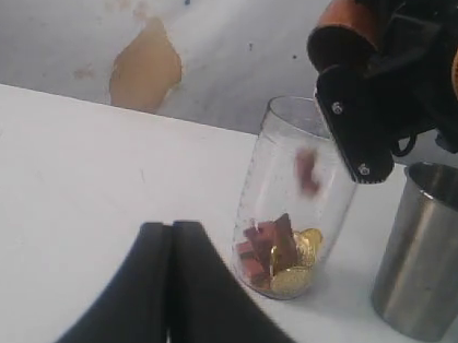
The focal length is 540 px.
**How far is it from the fingertips to the measuring cup in cm?**
29.5 cm

**How far in front of the tool tip does the steel tumbler sit along the tool axis, ignoring sideways offset in cm?**
23.4 cm

**Do I correct left or right to get aligned with the steel tumbler?**
right

